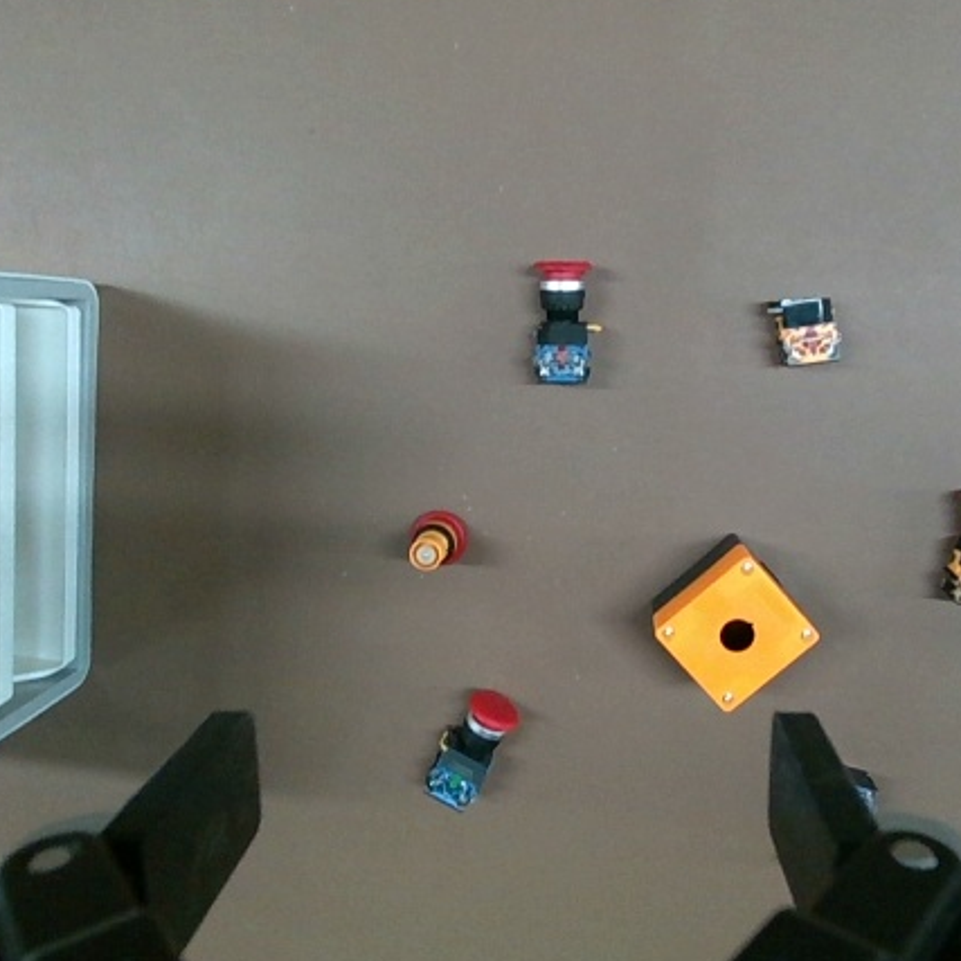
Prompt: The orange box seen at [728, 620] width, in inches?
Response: 3.1 inches

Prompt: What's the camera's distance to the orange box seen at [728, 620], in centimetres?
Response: 54.2 centimetres

